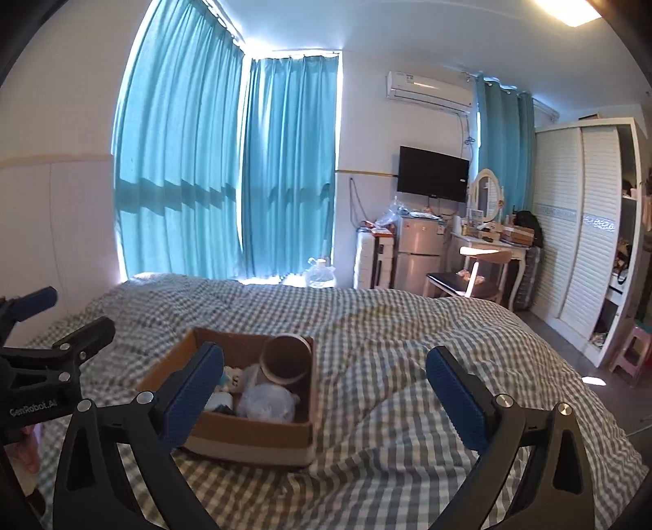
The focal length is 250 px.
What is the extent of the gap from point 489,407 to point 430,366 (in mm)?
40

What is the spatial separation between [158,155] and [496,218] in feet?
9.627

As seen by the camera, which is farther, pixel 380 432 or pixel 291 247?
pixel 291 247

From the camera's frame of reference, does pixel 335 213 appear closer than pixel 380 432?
No

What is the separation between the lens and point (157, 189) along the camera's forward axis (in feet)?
3.648

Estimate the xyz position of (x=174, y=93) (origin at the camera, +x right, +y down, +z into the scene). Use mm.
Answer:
(-895, -1068, 993)

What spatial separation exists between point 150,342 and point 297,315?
1.219 feet

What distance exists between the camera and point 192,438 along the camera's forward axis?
22.5cm

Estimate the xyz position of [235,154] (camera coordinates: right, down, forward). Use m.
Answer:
(-0.851, -1.122, 2.076)

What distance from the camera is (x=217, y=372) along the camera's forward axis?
3.77 inches

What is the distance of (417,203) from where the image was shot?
7.338 feet

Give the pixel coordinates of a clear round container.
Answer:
(267,401)

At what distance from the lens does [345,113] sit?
2059 millimetres

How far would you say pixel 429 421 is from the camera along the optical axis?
282mm

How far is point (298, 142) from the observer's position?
2.217 meters

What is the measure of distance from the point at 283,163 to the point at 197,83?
1.222 metres

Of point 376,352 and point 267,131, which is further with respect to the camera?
point 267,131

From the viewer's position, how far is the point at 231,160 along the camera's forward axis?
2.027 meters
